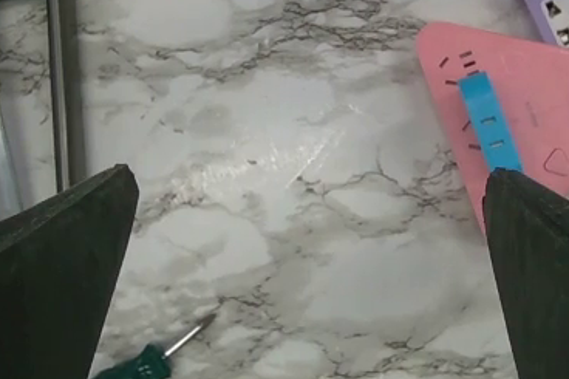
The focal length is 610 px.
Q: Sliding the socket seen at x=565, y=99 straight sideways out of the frame, which way is the longer trip, right or left? Return JSON.
A: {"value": "left"}
Q: Which way should the socket slide to reach the farther side edge of the photo, right or left? Return JSON.
A: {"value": "left"}
